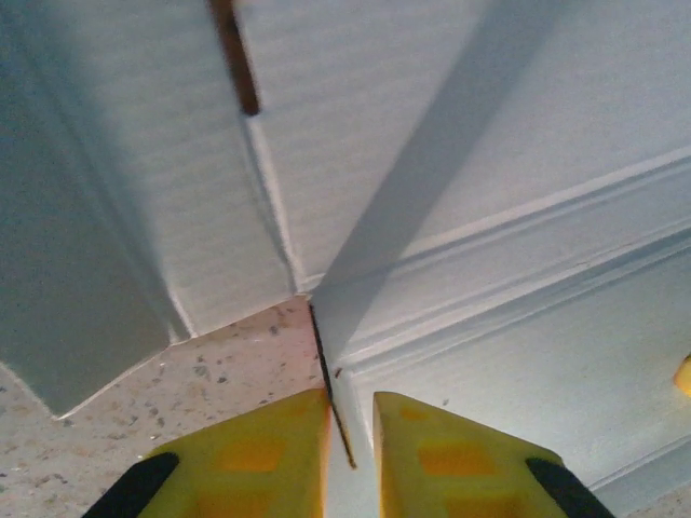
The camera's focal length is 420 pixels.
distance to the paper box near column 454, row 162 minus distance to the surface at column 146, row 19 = 3 cm.
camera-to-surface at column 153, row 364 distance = 10 cm.
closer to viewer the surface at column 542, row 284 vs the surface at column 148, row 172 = The surface at column 148, row 172.
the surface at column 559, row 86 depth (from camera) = 10 cm.
